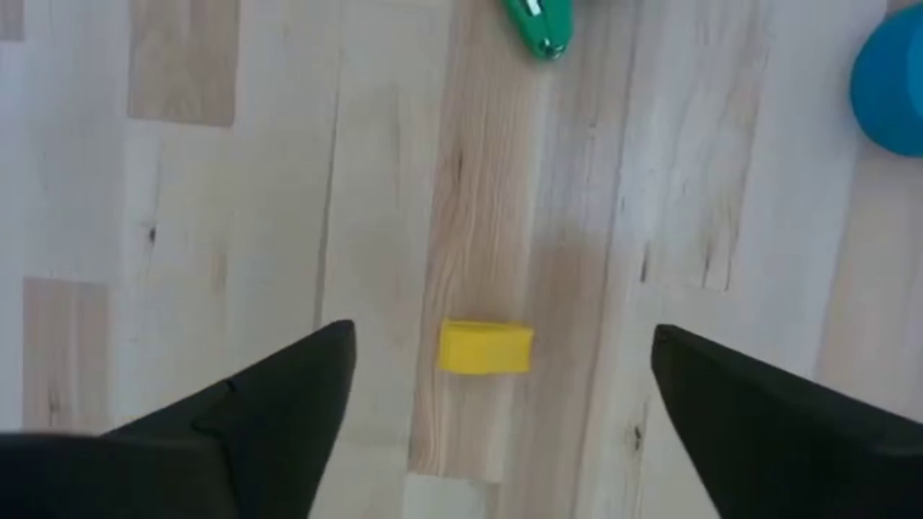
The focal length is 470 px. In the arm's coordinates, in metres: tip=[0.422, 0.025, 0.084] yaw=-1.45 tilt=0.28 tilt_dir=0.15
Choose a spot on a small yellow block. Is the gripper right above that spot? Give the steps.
Small yellow block: at (486, 346)
Where the gripper would land: (488, 287)
Offset right in the picture ≈ -0.002 m
Offset up in the picture ≈ -0.022 m
Picture right, in the arm's axes = (cos(yaw), sin(yaw)) = (cos(-1.45), sin(-1.45)) = (0.121, -0.993)
Picture up, in the arm's axes = (-sin(yaw), cos(yaw)) = (0.993, 0.121)
Move = offset right × picture right + offset up × picture up = -0.002 × (0.121, -0.993) + (-0.022) × (0.993, 0.121) = (-0.022, -0.001) m
Target = tip + move = (0.422, 0.025) + (-0.022, -0.001) = (0.400, 0.024) m
Distance to move = √((-0.022)² + (-0.001)²) = 0.022 m
Lined up (within 0.02 m)? 0.022 ≥ 0.02, so no
